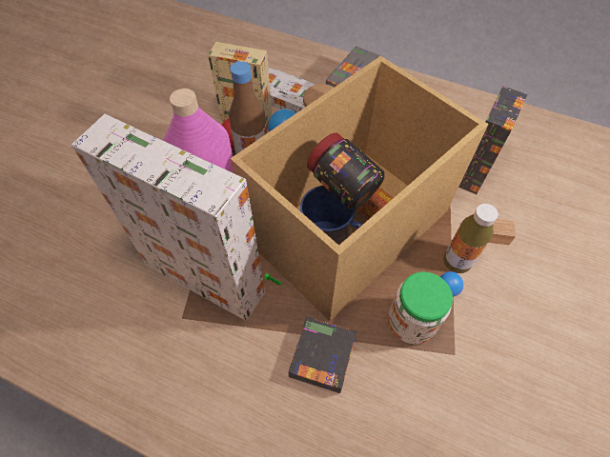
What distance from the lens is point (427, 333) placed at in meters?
0.668

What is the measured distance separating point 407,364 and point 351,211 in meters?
0.246

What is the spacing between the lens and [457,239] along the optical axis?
720 mm

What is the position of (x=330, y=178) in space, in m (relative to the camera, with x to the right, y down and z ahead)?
(0.036, -0.072, 0.670)

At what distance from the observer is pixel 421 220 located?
0.739 meters

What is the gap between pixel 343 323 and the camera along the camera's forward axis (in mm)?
729

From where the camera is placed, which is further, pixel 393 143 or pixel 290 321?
pixel 393 143

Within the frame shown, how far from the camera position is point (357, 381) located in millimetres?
684

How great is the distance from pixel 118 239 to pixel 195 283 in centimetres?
19.6

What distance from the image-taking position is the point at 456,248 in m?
0.730

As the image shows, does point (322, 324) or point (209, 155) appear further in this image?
point (322, 324)

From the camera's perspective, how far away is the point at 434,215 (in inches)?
30.87

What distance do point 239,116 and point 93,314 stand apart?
1.278ft

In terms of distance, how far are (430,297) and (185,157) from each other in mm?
371

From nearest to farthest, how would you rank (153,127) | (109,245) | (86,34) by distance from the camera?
(109,245)
(153,127)
(86,34)

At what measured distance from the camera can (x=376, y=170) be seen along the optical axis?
66.0cm

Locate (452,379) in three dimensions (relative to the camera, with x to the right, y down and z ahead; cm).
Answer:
(21.6, 22.2, 68.6)
